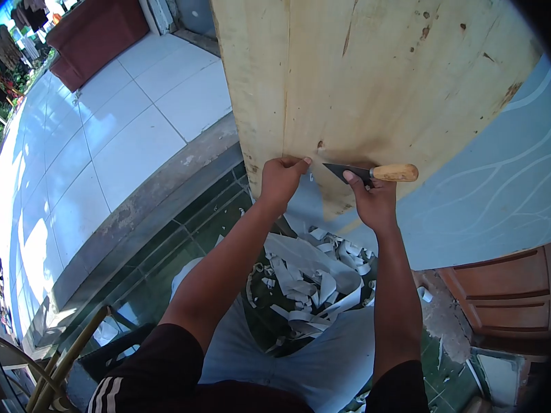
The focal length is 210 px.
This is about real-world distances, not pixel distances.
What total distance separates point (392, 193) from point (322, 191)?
8.85 inches

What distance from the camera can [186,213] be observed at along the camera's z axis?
82.6 cm

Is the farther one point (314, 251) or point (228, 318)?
point (314, 251)

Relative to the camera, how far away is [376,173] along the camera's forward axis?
0.965ft

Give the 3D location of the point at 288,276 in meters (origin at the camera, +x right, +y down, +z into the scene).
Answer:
(0.053, 0.272, 0.799)

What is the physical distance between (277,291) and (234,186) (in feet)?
1.566

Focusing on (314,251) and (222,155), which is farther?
(314,251)

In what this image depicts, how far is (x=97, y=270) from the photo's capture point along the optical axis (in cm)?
57.6

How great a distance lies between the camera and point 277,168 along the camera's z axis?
388 mm

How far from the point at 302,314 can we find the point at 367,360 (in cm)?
36.6

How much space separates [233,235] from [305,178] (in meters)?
0.254

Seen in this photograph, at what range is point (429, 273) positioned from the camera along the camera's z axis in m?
0.787

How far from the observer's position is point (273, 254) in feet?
2.713

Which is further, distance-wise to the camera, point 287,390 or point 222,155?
point 222,155

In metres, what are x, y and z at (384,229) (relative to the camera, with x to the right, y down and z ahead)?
(0.191, 0.039, 0.336)

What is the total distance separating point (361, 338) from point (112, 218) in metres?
0.905

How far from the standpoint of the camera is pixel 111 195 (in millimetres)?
653

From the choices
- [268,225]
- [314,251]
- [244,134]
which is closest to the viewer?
[268,225]

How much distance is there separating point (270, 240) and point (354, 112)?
0.651 m

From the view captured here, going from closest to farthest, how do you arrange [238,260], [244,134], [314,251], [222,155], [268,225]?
[238,260] < [268,225] < [244,134] < [222,155] < [314,251]

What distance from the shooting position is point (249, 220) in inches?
14.33

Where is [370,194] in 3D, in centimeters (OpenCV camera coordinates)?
(16.1, -2.0, 33.5)

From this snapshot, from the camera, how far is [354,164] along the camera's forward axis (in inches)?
14.33
